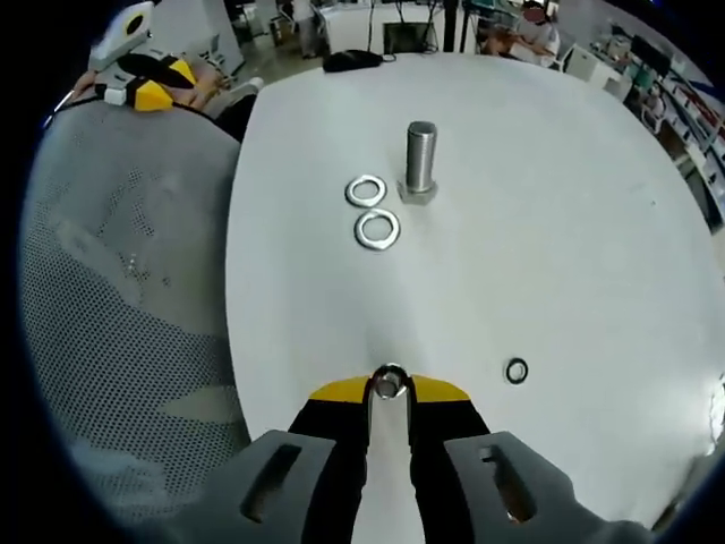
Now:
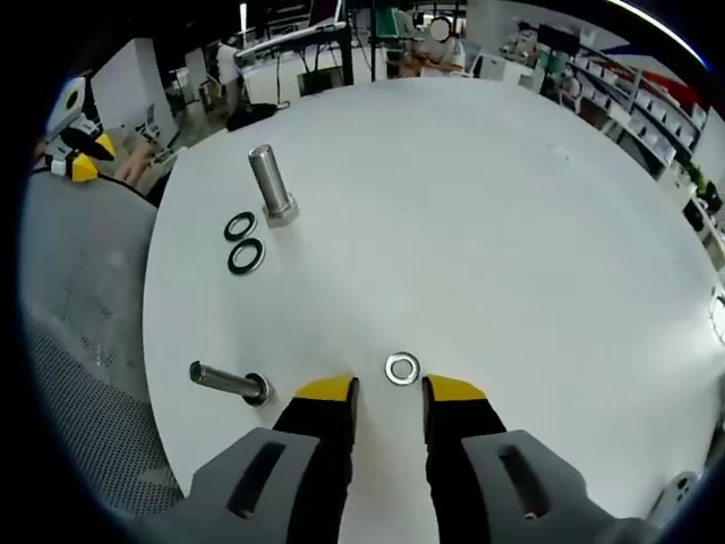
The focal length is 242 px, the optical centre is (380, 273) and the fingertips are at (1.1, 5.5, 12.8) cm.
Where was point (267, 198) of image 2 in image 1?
[410, 175]
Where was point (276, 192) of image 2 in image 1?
[423, 172]
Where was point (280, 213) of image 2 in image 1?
[420, 193]
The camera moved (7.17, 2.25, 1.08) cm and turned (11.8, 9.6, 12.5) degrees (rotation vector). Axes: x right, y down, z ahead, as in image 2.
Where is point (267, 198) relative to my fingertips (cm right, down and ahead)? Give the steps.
Match in image 1: (410, 175)
Lens distortion: too large to triangulate
Estimated depth: about 17.3 cm
Right of the camera: about -9.1 cm
Down from the camera: about -6.0 cm
Offset = (right, down, depth) - fingertips = (-9.1, -6.0, 17.3) - (1.1, 5.5, 12.8) = (-10.2, -11.5, 4.5) cm
Between the fingers? no
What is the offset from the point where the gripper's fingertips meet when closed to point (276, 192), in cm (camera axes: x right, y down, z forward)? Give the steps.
Match in image 1: (423, 172)
Lens distortion: too large to triangulate
Estimated depth: about 17.0 cm
Right of the camera: about -8.1 cm
Down from the camera: about -6.4 cm
Offset = (right, down, depth) - fingertips = (-8.1, -6.4, 17.0) - (1.1, 5.5, 12.8) = (-9.2, -11.9, 4.2) cm
Between the fingers? no
